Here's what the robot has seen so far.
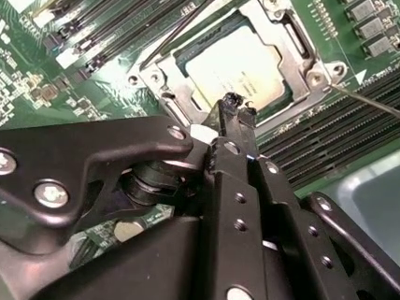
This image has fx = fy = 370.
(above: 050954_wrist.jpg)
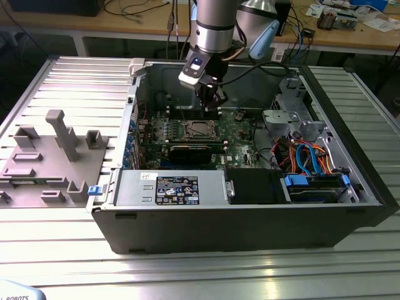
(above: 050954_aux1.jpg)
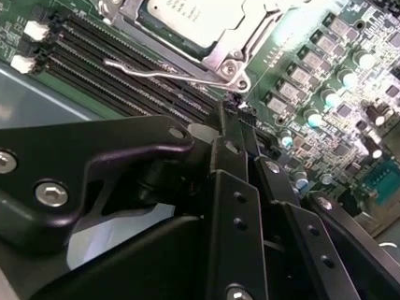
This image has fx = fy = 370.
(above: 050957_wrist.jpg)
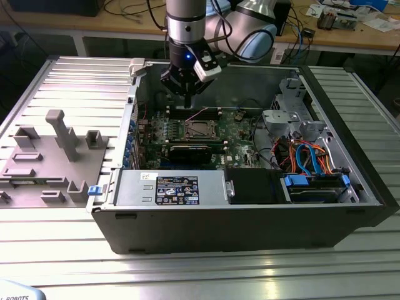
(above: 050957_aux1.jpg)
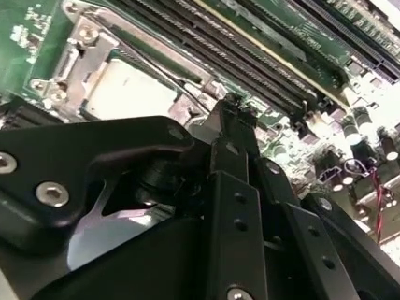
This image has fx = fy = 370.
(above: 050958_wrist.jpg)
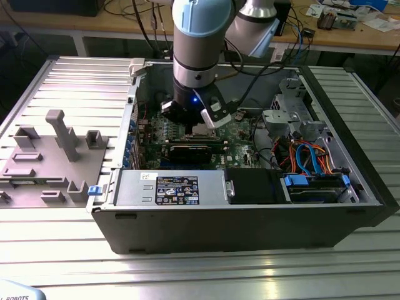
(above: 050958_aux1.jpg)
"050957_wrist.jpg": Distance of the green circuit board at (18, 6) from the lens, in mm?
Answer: About 193 mm.
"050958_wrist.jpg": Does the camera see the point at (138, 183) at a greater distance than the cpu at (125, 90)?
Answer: No.
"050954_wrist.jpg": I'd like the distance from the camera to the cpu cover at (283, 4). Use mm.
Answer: About 175 mm.
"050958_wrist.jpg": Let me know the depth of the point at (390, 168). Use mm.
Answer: I'd estimate 213 mm.
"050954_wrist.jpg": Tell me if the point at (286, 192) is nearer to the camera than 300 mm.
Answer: Yes.
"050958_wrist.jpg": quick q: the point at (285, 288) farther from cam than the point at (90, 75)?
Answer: No.
